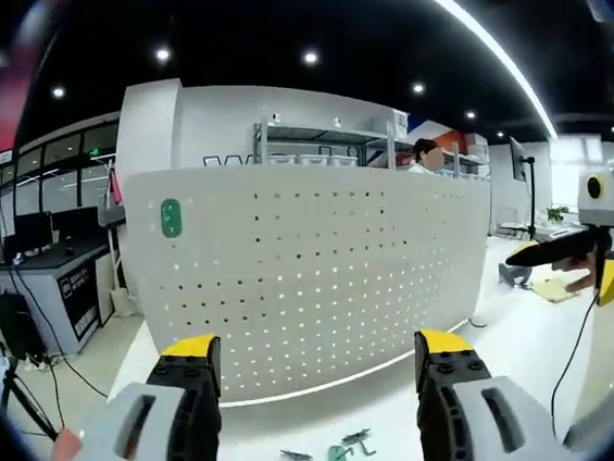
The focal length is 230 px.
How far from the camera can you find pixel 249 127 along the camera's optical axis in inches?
98.58

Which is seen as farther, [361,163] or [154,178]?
[361,163]

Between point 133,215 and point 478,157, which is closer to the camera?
point 133,215

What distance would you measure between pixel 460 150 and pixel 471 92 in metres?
1.581

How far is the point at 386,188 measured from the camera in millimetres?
324

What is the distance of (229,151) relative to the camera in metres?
2.465

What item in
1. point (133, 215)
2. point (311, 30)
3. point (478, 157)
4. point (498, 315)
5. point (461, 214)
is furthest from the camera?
point (478, 157)

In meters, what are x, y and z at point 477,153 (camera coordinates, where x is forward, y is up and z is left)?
(3.628, 1.602, -3.552)

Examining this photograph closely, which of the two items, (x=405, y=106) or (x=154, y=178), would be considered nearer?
(x=154, y=178)

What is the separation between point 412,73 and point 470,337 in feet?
10.833

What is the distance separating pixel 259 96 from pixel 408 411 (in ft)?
10.087

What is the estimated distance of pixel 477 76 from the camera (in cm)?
204.4

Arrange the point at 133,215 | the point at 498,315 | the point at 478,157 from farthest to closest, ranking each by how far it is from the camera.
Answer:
1. the point at 478,157
2. the point at 498,315
3. the point at 133,215

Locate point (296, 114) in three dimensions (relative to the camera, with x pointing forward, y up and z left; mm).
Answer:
(2677, 1479, 147)

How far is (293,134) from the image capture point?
7.673ft

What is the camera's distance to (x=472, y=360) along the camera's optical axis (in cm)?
5.9

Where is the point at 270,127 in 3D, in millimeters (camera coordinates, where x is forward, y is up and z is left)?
(2056, 994, 364)

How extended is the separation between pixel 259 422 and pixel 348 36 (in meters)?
2.929

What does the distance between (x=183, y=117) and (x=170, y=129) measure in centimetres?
36.4

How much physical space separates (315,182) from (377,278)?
177 millimetres

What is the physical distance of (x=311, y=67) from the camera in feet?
7.808

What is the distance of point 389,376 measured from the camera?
1.153 ft

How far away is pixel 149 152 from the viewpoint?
190.8 centimetres
